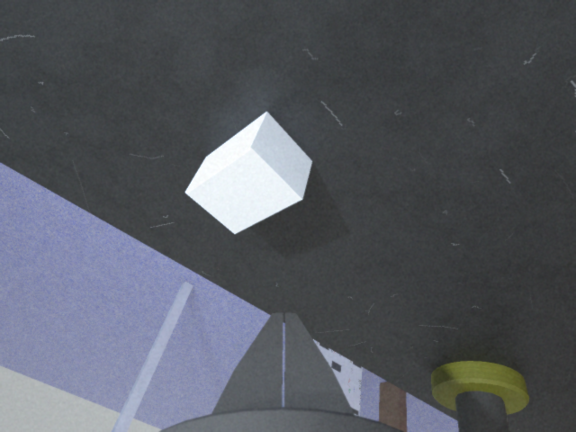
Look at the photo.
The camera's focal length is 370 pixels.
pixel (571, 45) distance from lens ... 161 mm
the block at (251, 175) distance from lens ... 201 mm
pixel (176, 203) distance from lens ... 288 mm
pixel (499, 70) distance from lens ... 174 mm
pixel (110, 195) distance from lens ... 297 mm
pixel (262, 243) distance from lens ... 301 mm
